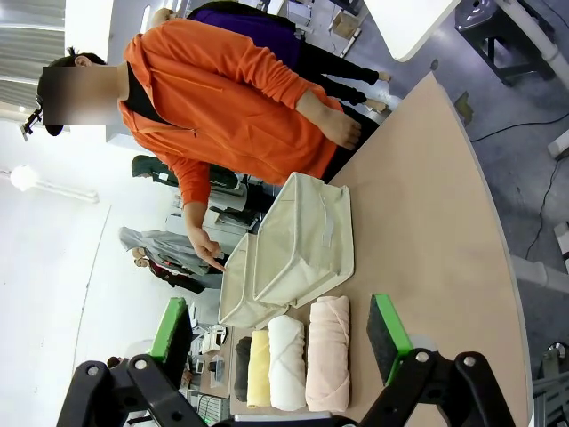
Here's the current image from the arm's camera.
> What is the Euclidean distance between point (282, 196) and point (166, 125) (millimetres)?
373
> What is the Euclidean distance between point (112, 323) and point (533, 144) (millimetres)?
5400
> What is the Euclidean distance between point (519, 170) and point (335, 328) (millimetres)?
1140
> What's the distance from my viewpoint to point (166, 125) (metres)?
0.803
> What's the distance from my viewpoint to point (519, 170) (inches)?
43.7
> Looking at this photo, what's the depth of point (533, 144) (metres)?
1.048
